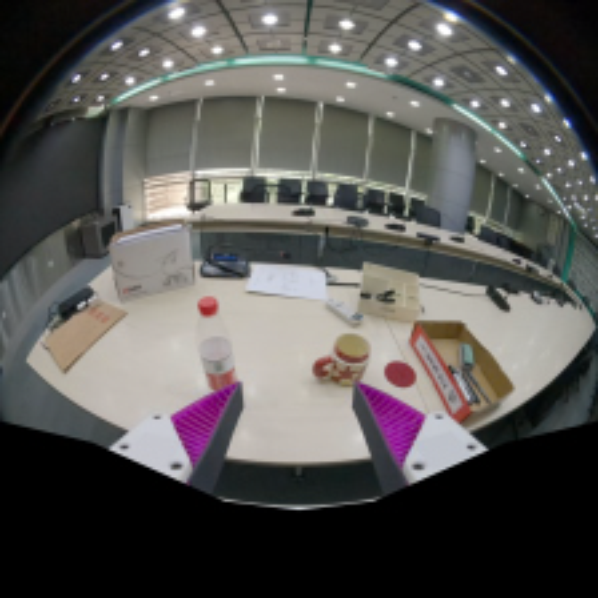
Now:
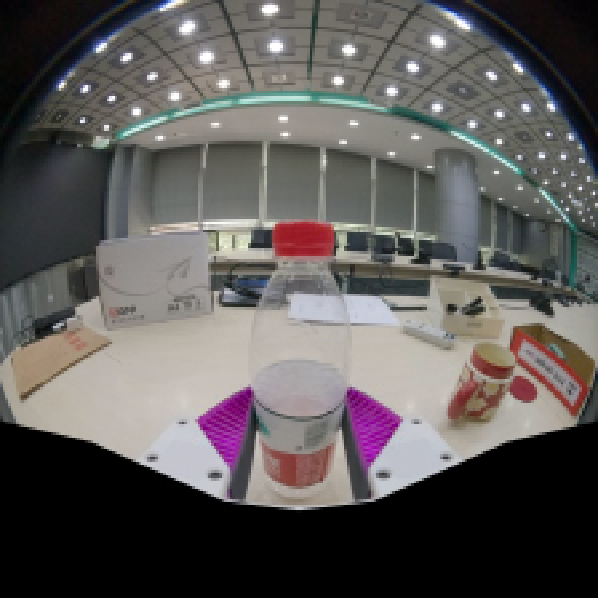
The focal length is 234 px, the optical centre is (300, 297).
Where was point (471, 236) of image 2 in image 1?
[461, 205]
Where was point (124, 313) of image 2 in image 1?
[132, 290]
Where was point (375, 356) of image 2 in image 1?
[293, 325]
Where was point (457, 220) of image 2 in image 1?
[449, 187]
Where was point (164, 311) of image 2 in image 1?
[160, 286]
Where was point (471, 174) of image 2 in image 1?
[469, 146]
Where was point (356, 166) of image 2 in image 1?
[353, 122]
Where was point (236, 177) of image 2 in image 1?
[229, 129]
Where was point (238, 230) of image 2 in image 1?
[230, 179]
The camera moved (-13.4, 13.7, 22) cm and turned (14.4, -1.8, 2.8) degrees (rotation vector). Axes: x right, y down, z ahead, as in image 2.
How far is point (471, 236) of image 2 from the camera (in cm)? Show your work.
In image 1: (461, 205)
Lens distortion: too large to triangulate
Depth by eye ≈ 346.2 cm
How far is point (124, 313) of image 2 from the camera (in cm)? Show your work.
In image 1: (132, 290)
Lens distortion: too large to triangulate
Depth by eye ≈ 46.1 cm
